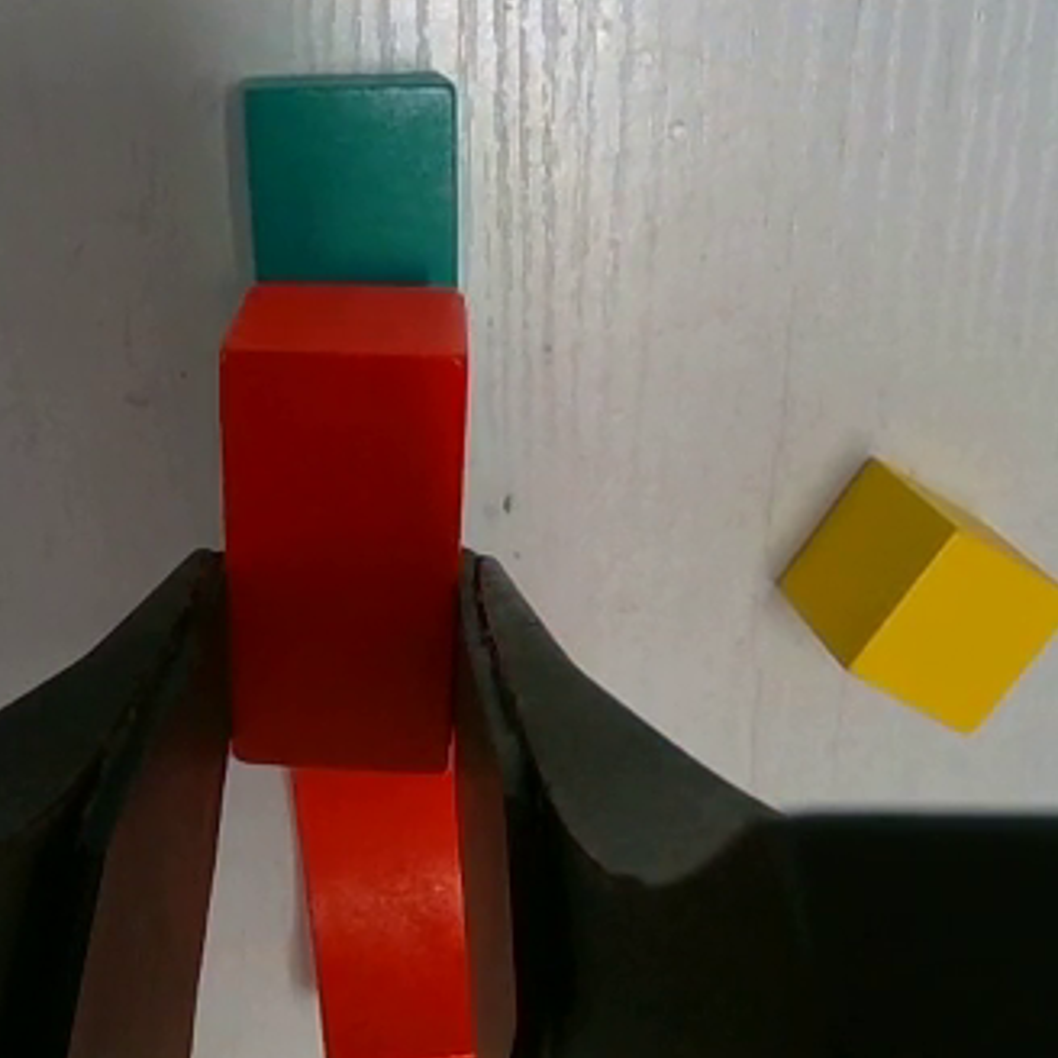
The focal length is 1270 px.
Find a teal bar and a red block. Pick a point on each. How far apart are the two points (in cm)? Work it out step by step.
Teal bar: at (353, 156), depth ≈ 15.2 cm
Red block: at (340, 375), depth ≈ 12.6 cm
Gap in the image plane ≈ 2.8 cm
Depth gap = 15.2 - 12.6 = 2.6 cm
Distance = sqrt(gap in the image plane^2 + depth gap^2) = sqrt(2.8^2 + 2.6^2) = 3.8 cm
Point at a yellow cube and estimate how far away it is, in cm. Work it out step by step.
Location: (911, 591)
Edges: (819, 524), (1018, 673)
Size in pixels = sqrt((1018 - 819)^2 + (673 - 524)^2) = 249 px
Physical size ≈ 3.4 cm
Depth = focal length * physical size / size in pixels = 1270 * 3.4 / 249 = 17.3 cm
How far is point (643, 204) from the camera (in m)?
0.170
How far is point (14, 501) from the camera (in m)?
0.174
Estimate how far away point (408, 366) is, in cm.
12.6
